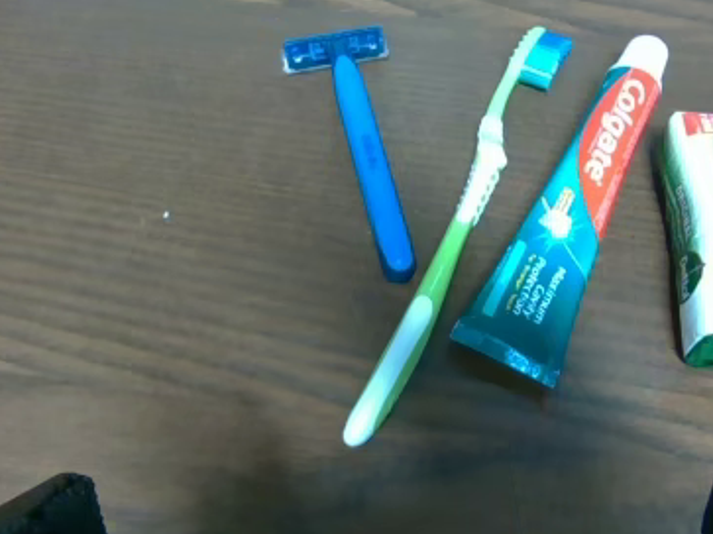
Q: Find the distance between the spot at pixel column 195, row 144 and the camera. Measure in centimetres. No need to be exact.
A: 24 cm
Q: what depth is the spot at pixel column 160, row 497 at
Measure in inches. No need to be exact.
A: 7 in
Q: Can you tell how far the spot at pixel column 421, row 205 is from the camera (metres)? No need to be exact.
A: 0.23 m
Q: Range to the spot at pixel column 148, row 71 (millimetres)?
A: 264 mm
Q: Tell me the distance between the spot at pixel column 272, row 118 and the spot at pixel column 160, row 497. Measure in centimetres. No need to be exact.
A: 14 cm
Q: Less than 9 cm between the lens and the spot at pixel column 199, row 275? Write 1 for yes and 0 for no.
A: 0
